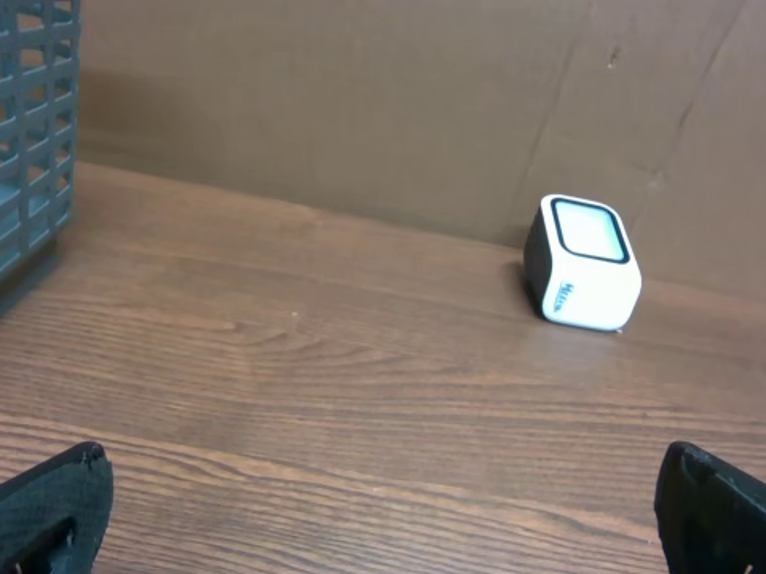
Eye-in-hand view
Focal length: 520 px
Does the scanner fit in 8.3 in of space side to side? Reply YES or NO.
YES
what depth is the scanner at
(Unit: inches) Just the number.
18.7
